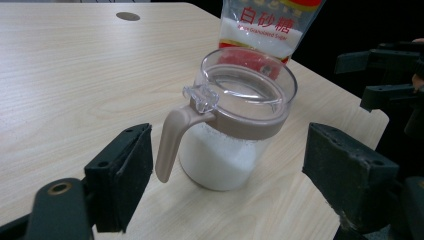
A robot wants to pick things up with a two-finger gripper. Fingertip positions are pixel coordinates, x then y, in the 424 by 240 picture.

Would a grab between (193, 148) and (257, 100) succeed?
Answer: No

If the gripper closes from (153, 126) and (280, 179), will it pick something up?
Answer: No

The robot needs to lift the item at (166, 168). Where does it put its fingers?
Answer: [[183, 102], [283, 134]]

